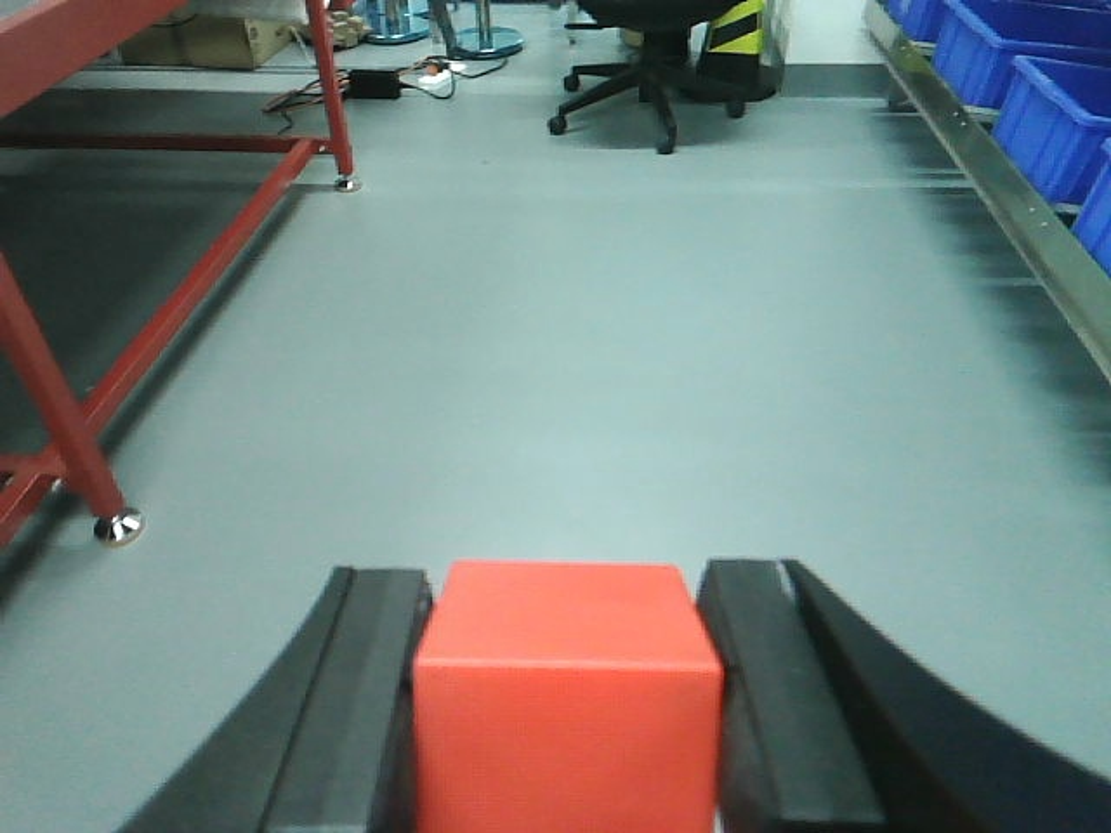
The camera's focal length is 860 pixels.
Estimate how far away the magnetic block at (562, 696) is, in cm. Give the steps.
True span ≈ 3.5 cm
Edge pixels: (414, 696), (721, 696)
Span in pixels = 721 - 414 = 307 px
Distance from the camera = focal length · true span / span in pixels = 860 · 3.5 / 307 = 9.8 cm
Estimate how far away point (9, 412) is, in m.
1.717
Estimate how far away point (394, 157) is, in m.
2.645
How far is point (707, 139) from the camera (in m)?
2.638
